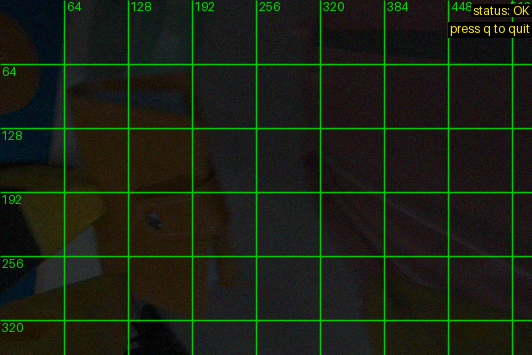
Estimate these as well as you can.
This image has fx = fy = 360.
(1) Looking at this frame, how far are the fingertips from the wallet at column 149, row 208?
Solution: 84 mm.
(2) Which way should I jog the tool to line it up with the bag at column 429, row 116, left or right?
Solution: Right.
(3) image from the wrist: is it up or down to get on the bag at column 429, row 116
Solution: Up.
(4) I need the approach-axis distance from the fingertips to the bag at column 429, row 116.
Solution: 47 mm.
